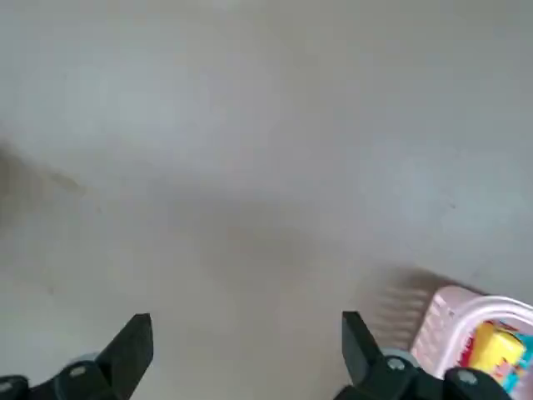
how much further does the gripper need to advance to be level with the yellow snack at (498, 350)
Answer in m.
0.195 m or so.

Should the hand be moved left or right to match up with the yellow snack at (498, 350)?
Hmm, right.

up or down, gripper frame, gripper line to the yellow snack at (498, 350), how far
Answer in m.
Go 0.138 m down.

